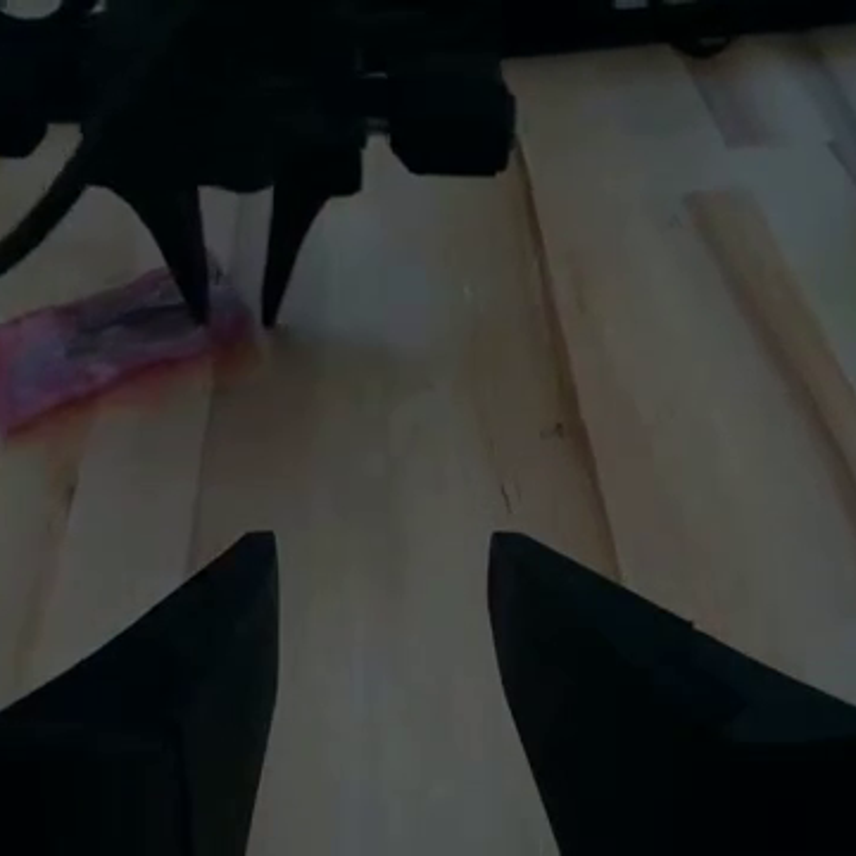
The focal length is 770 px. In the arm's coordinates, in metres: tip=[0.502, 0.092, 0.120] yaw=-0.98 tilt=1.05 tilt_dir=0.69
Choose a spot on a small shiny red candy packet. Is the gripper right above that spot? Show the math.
Small shiny red candy packet: at (70, 348)
Where the gripper would land: (433, 797)
Offset right in the image ≈ -0.135 m
Offset up in the image ≈ 0.176 m
Image right, in the arm's axes = (cos(yaw), sin(yaw)) = (cos(-0.98), sin(-0.98)) = (0.557, -0.830)
Image up, in the arm's axes = (-sin(yaw), cos(yaw)) = (0.830, 0.557)
Move = offset right · image right + offset up · image up = -0.135 · (0.557, -0.830) + 0.176 · (0.830, 0.557) = (0.071, 0.210) m
Goal = tip + move = (0.502, 0.092) + (0.071, 0.210) = (0.573, 0.302) m
Length of the move = √(0.071² + 0.210²) = 0.222 m
Lined up (within 0.02 m)? 0.222 ≥ 0.02, so no
